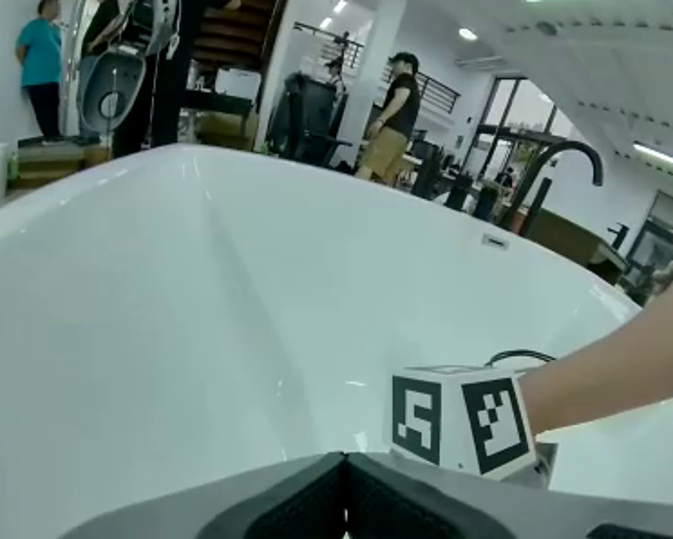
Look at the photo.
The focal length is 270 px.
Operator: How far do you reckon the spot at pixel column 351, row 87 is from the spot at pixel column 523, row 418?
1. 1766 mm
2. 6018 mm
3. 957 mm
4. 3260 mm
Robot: 4
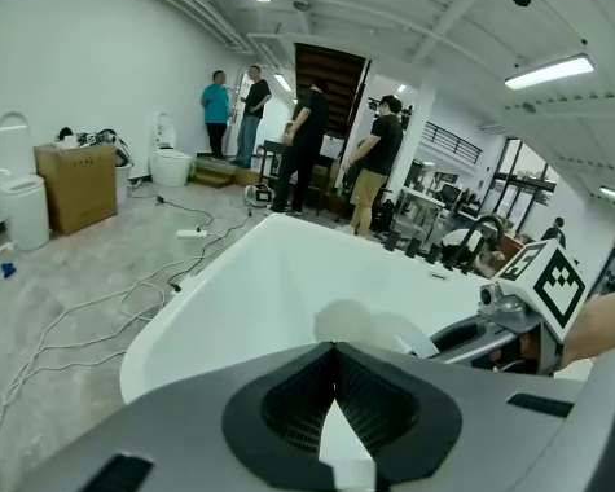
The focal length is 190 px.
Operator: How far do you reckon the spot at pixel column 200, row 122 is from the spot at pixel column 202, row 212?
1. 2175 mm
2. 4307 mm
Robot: 1
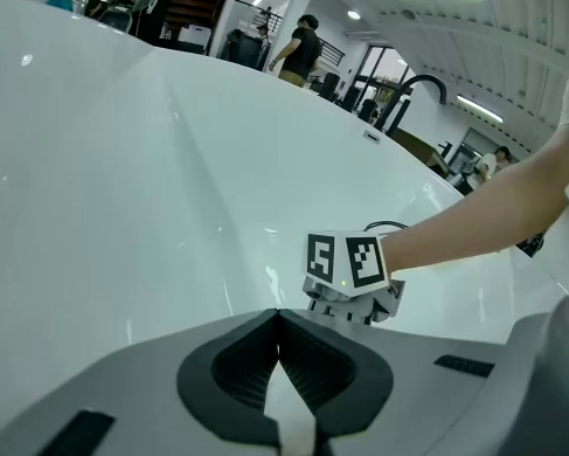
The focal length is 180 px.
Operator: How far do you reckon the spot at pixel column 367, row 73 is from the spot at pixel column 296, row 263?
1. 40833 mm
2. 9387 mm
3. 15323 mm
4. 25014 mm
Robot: 2
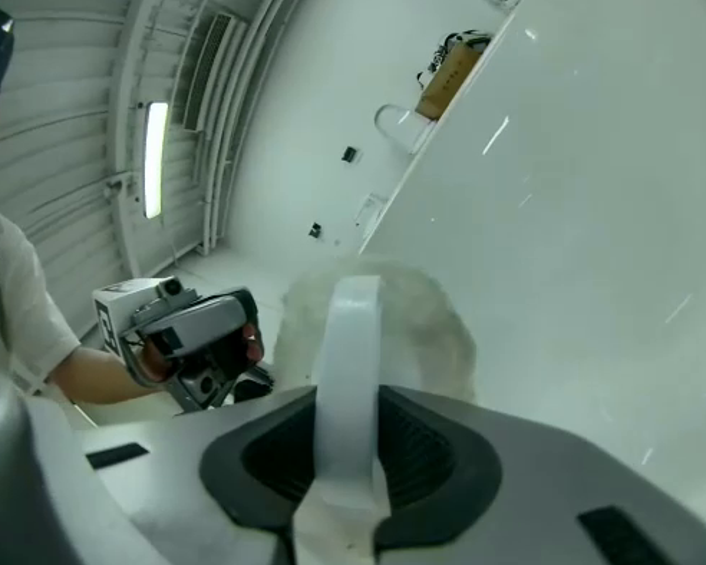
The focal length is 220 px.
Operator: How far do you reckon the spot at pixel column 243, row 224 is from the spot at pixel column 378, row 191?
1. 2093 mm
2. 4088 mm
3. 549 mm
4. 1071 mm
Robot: 1
